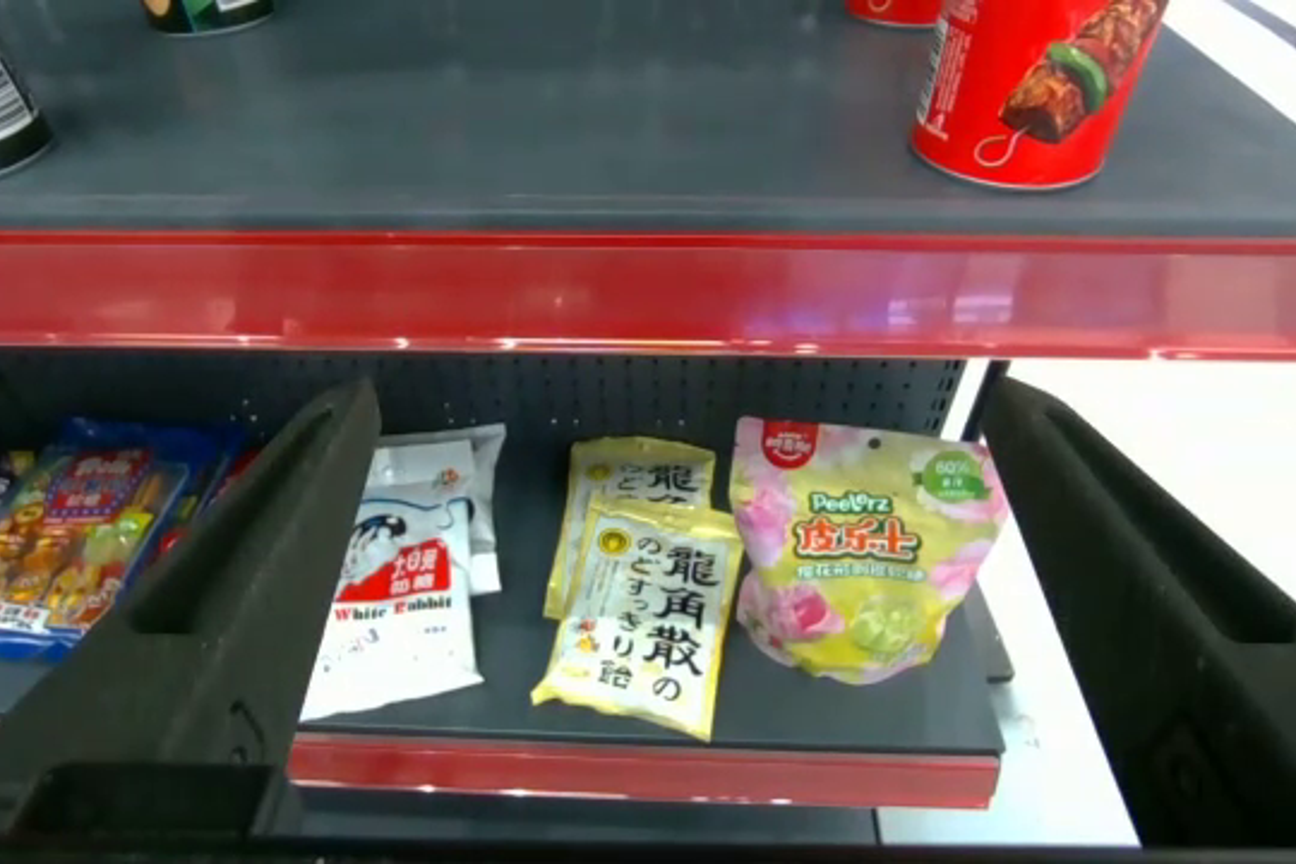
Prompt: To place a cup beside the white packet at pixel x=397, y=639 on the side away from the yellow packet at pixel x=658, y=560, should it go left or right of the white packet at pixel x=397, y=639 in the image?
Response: left

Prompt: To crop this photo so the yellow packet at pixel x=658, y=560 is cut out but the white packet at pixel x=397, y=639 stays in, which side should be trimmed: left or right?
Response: right

